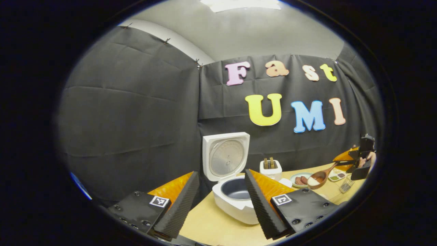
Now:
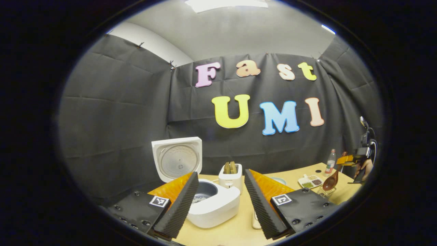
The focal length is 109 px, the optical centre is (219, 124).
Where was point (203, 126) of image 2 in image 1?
[237, 123]
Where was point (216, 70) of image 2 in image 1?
[247, 69]
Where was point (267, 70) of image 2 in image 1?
[294, 71]
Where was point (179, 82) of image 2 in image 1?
[208, 80]
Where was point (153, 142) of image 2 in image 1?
[205, 137]
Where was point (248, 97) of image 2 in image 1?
[280, 96]
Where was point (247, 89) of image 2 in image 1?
[278, 88]
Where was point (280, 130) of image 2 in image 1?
[309, 128]
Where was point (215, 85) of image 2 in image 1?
[247, 84]
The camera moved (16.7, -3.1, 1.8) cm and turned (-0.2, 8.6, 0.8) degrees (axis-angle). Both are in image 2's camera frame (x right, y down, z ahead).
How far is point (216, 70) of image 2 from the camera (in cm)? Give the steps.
Same point in image 1: (247, 69)
Lens distortion: too large to triangulate
Depth by eye ≈ 105.7 cm
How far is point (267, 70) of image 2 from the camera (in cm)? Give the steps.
Same point in image 1: (294, 71)
Lens distortion: too large to triangulate
Depth by eye ≈ 88.6 cm
